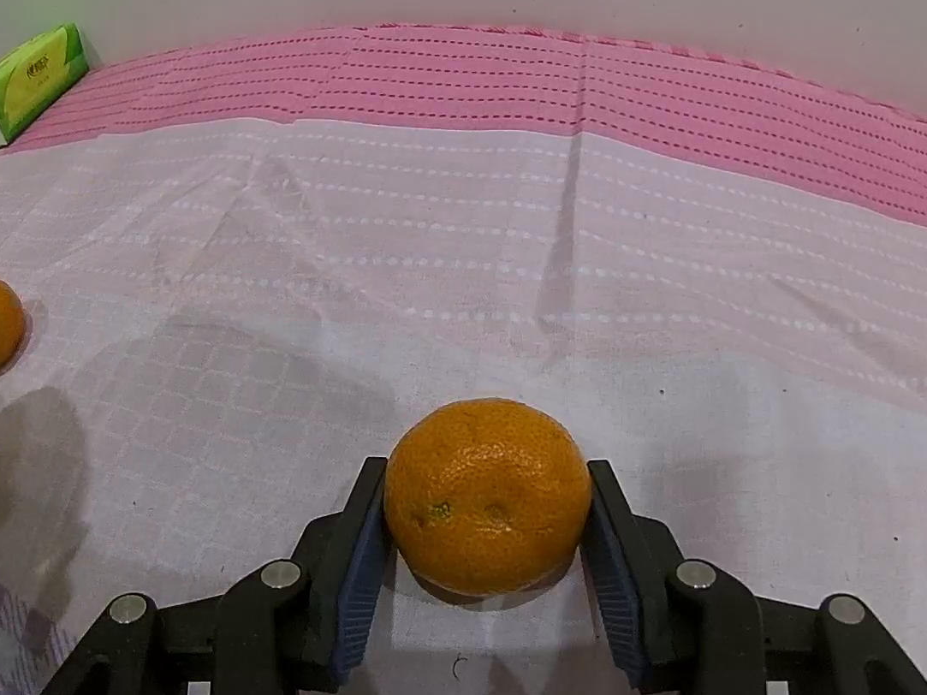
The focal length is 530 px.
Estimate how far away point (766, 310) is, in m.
0.163
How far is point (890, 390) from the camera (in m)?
0.142
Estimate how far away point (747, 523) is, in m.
0.115
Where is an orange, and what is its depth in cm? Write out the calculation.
Position in the image: (486, 484)
Endpoints: (384, 497), (590, 497)
Span in the image = 590 - 384 = 206 px
True span ≈ 4.0 cm
Depth = focal length × true span / span in the image = 530 × 4.0 / 206 = 10.3 cm
